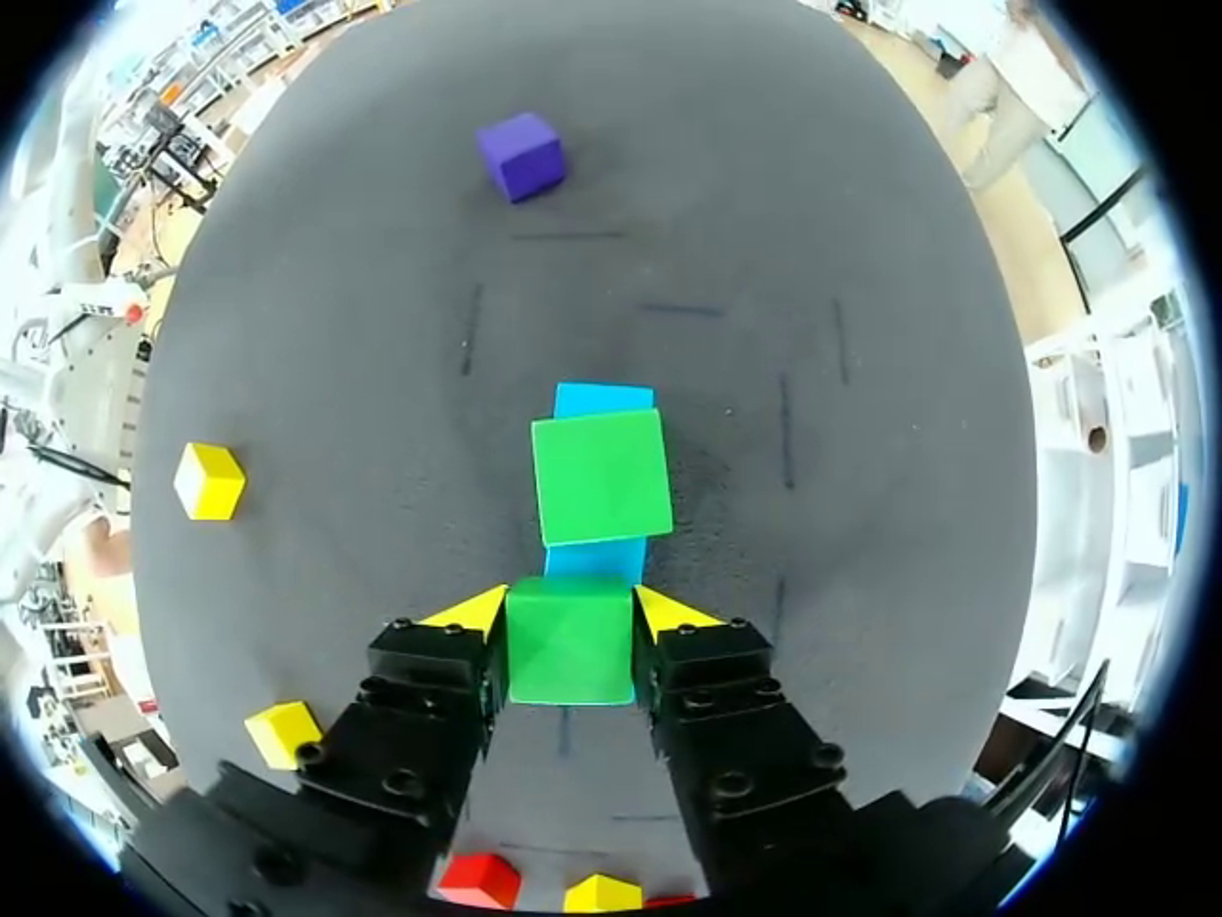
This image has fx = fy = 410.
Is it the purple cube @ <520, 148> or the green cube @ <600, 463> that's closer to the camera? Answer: Looks like the green cube.
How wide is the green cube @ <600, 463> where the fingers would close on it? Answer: Maybe 3.0 centimetres.
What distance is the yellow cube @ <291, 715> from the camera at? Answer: Close to 12.7 centimetres.
